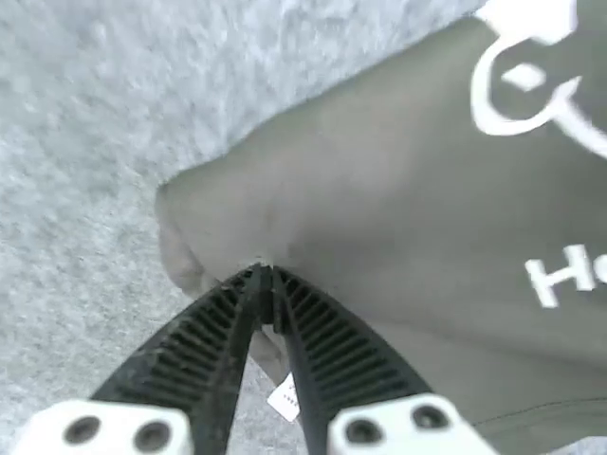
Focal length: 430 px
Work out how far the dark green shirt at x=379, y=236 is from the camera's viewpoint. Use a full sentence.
Measured from the camera, the dark green shirt at x=379, y=236 is 0.152 m away.

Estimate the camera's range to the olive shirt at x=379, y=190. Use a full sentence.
Measured from the camera, the olive shirt at x=379, y=190 is 0.145 m away.

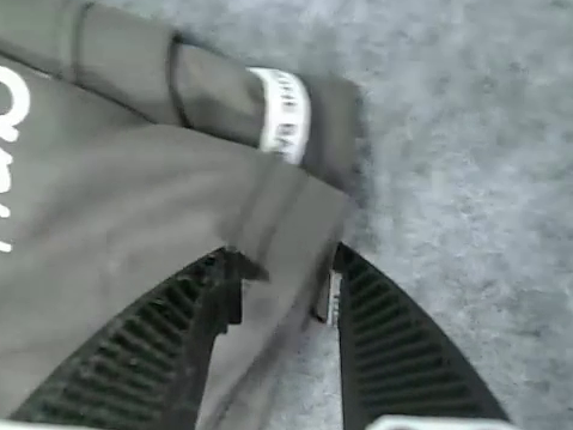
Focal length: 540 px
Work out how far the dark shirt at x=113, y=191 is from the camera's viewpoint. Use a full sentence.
Measured from the camera, the dark shirt at x=113, y=191 is 0.133 m away.

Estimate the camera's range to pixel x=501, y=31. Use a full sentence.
Measured from the camera, pixel x=501, y=31 is 0.124 m away.

